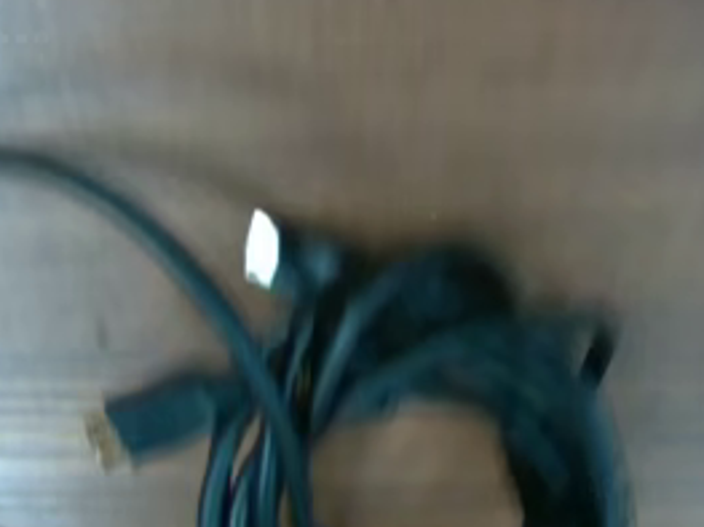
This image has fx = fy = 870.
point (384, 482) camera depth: 217 millimetres
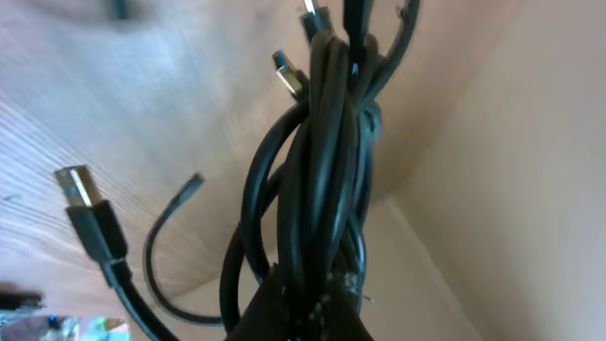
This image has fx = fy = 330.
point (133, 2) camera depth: 197 millimetres
